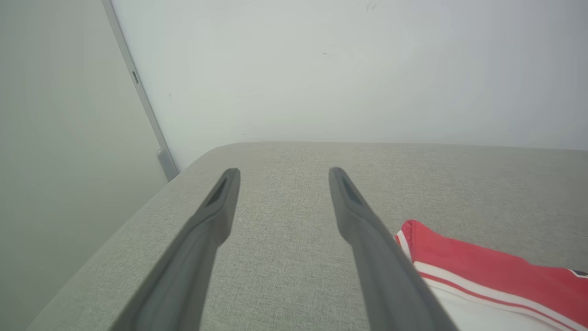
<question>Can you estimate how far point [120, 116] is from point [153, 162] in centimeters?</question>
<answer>21.1 centimeters</answer>
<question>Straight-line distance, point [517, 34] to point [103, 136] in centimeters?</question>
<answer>108.5 centimeters</answer>
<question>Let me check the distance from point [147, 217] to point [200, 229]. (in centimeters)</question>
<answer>35.0 centimeters</answer>
